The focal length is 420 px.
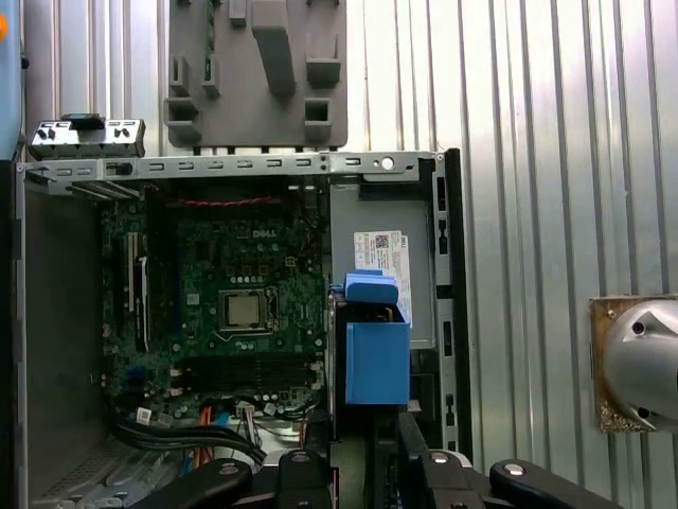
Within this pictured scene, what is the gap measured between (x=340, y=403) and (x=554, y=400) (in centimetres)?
45.4

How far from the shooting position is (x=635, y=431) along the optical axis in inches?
18.99

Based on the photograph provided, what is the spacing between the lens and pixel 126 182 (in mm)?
331

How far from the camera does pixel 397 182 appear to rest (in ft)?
1.06

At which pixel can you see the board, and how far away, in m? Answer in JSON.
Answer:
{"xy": [233, 296], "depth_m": 0.459}

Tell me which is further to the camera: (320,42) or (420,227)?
(320,42)

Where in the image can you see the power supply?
(381, 266)

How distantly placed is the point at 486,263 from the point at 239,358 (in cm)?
30.4

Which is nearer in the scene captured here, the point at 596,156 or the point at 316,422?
the point at 316,422

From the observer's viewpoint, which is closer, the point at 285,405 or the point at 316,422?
the point at 316,422

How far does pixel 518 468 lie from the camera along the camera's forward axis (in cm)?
10.5

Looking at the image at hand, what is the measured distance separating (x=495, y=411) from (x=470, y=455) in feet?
0.64

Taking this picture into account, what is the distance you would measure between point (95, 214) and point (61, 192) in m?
0.10

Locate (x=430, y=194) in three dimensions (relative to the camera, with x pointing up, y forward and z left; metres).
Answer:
(0.051, 0.328, -0.071)

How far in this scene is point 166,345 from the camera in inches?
17.96

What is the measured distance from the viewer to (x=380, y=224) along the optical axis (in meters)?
0.33

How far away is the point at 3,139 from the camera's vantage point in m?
0.43

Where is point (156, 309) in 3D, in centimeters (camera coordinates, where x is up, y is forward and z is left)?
(-4.7, 40.2, 17.7)

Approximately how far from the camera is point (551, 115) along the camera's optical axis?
50.5 centimetres
